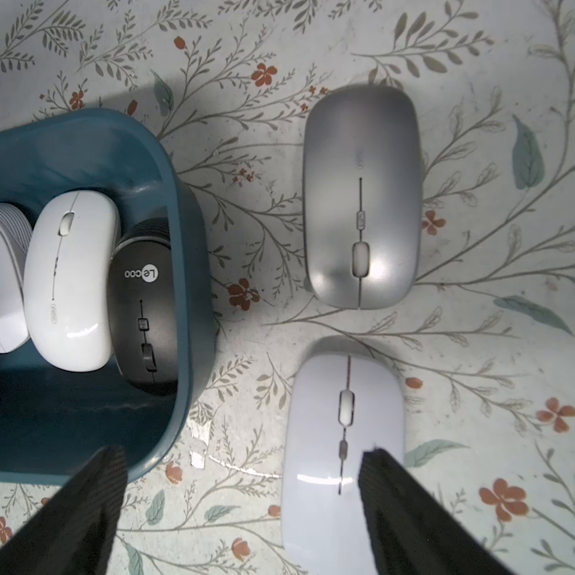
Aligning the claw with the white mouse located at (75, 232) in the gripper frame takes 4.1 in left and 1.0 in up.
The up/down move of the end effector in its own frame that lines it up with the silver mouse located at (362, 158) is 2.7 in up.
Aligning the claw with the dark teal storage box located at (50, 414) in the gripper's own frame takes 5.4 in left and 3.5 in down.
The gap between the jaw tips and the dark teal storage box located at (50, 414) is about 7.4 in.
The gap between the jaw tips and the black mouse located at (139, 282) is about 4.4 in.
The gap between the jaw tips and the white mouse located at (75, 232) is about 6.5 in.
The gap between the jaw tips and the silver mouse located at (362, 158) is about 5.4 in.
